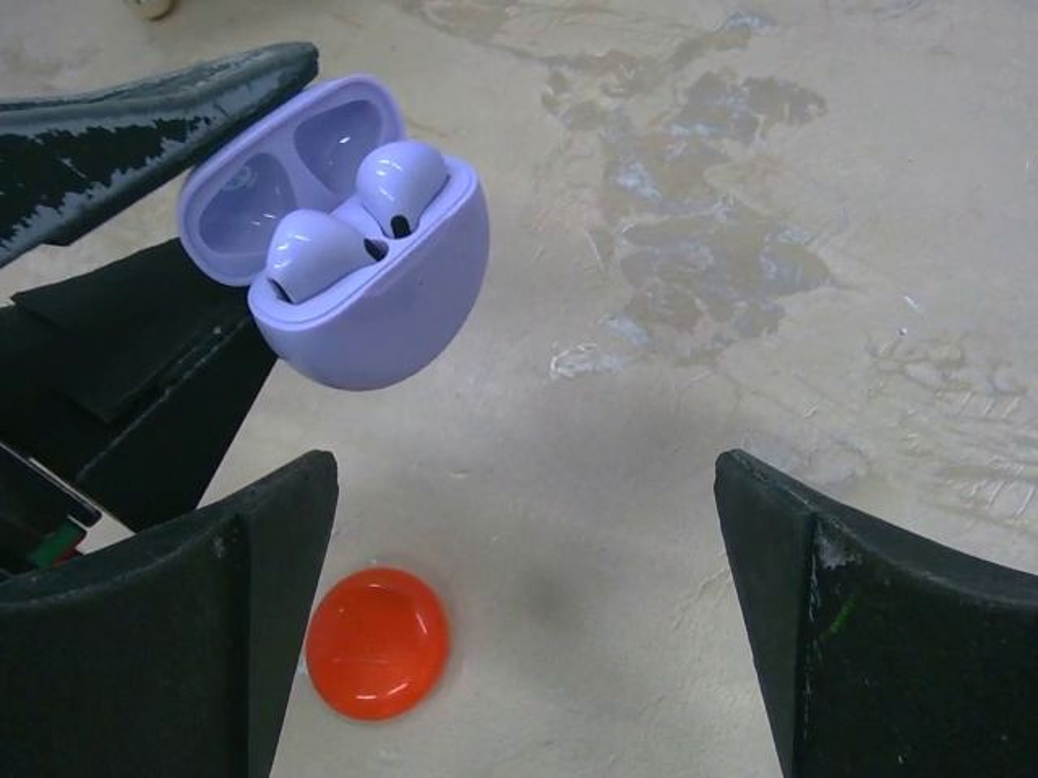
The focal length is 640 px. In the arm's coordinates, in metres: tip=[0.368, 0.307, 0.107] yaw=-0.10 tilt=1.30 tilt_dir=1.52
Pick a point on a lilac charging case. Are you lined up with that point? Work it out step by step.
Lilac charging case: pixel (362, 336)
Where the gripper would land if lowered vertically: (569, 536)
Offset right in the image ≈ -0.019 m
Offset up in the image ≈ 0.008 m
Image right, in the arm's axes = (cos(yaw), sin(yaw)) = (cos(-0.10), sin(-0.10)) = (0.995, -0.100)
Image up, in the arm's axes = (-sin(yaw), cos(yaw)) = (0.100, 0.995)
Move = offset right × image right + offset up × image up = -0.019 × (0.995, -0.100) + 0.008 × (0.100, 0.995) = (-0.018, 0.010) m
Target = tip + move = (0.368, 0.307) + (-0.018, 0.010) = (0.350, 0.317) m
Distance to move = √((-0.018)² + 0.010²) = 0.021 m
Lined up (within 0.02 m)? 0.021 ≥ 0.02, so no
